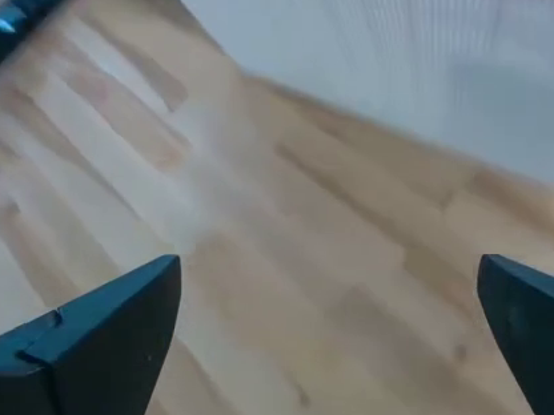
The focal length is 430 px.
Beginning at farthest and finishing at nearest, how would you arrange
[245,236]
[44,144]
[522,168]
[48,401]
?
1. [44,144]
2. [245,236]
3. [522,168]
4. [48,401]

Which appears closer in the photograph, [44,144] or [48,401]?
[48,401]

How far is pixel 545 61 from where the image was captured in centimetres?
18.1

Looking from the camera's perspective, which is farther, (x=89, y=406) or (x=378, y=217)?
(x=378, y=217)

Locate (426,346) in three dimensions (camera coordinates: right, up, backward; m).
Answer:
(0.106, -0.098, -0.300)

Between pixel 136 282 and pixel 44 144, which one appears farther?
pixel 44 144

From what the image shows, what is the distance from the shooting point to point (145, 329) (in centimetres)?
8.7

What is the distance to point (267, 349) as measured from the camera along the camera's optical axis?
1.113 ft

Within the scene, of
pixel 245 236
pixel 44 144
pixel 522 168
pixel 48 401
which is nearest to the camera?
pixel 48 401

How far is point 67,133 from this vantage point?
1.649 ft

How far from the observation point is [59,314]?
0.243 feet

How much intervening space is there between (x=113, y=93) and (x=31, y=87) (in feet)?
0.445

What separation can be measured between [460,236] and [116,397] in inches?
11.50

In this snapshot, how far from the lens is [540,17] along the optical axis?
6.29 inches

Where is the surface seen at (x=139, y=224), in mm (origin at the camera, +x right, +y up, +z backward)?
(-131, -16, -424)

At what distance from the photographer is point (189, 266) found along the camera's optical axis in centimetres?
38.9

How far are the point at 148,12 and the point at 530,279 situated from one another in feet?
1.799

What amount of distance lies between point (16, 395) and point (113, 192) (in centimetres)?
41.8

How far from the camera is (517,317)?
0.089 m

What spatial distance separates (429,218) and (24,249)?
404 millimetres

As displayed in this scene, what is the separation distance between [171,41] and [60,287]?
0.289 m

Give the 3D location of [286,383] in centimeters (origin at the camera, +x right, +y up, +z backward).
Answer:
(0.8, -13.2, -32.5)

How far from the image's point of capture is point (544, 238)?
0.297 m
